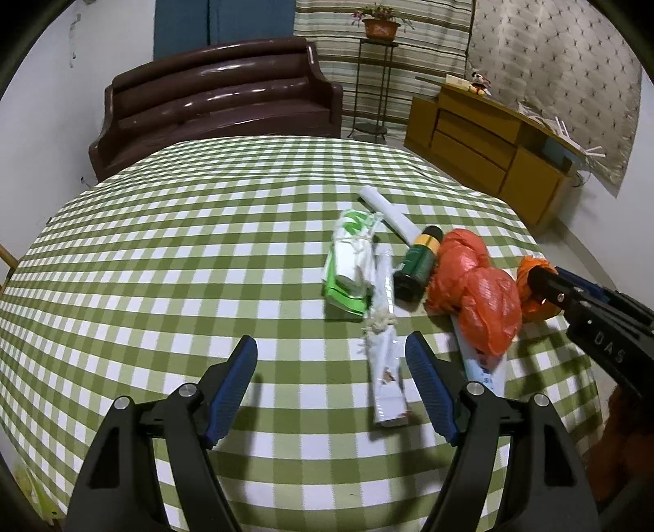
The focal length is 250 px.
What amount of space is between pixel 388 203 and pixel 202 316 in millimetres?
178

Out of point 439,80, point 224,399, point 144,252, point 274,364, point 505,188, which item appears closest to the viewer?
point 224,399

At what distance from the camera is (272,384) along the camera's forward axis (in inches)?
4.82

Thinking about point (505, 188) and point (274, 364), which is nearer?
point (274, 364)

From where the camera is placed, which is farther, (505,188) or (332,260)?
(505,188)

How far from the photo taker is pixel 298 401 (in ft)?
0.386

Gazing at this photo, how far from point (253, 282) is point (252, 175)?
0.179 m

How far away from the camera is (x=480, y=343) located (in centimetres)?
11.3

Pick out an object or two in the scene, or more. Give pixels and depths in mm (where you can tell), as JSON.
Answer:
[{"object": "long white wrapper", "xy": [386, 368], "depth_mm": 119}, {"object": "white paper roll", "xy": [388, 209]}, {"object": "dark green bottle", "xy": [417, 264], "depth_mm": 157}]

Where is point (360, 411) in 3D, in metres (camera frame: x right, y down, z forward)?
(0.015, 0.070, 0.115)

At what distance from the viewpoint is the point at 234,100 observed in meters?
1.448

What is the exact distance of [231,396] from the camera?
7.8cm

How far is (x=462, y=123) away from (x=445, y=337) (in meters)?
1.704

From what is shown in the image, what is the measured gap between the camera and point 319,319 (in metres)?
0.151

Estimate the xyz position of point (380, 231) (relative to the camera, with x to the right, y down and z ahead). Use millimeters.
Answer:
(42, -36, 207)

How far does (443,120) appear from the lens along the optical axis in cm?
138.7

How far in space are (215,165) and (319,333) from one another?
313mm

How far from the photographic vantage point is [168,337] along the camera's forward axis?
0.133 meters
